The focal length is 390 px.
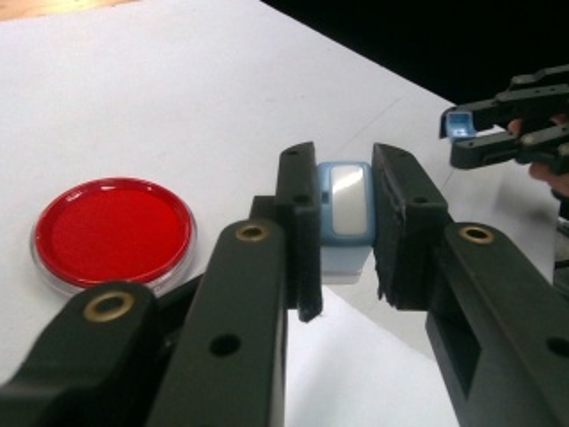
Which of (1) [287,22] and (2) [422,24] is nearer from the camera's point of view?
(1) [287,22]

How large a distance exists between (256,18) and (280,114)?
0.210 m

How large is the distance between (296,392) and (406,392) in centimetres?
6.0

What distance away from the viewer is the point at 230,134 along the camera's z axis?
0.313 metres

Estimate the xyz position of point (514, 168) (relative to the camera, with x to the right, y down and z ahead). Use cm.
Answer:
(24.6, -4.8, 39.1)

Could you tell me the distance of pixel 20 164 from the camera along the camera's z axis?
9.57 inches

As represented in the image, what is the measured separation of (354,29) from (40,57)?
20.11 inches

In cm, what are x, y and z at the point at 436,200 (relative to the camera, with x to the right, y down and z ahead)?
(3.3, -0.3, 8.2)

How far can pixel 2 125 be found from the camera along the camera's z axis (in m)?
0.261

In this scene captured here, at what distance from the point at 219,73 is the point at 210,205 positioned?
172 millimetres

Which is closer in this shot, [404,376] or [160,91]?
[404,376]

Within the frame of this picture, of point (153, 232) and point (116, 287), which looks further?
point (153, 232)

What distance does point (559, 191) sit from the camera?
284 mm

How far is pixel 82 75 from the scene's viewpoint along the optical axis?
12.48 inches

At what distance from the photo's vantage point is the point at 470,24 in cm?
59.4

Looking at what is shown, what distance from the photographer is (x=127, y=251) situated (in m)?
0.205

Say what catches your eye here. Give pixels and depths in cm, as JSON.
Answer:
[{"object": "small blue case", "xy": [344, 209], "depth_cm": 10.2}]

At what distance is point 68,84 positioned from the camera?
30.6 cm
